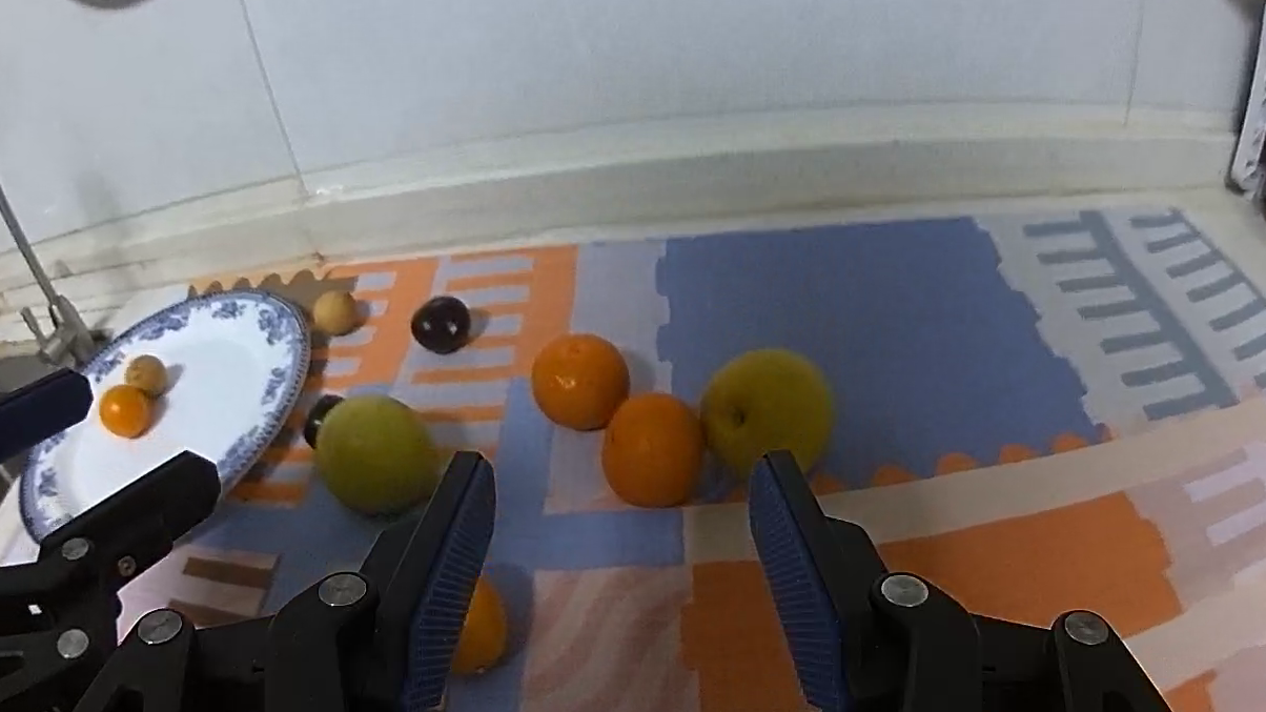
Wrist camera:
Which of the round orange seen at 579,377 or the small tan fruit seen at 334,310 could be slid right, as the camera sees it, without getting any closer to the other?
the round orange
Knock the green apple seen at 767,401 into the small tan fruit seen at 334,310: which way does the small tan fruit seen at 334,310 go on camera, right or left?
left
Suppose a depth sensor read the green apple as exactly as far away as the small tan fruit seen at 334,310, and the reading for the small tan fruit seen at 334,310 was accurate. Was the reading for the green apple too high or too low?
too high
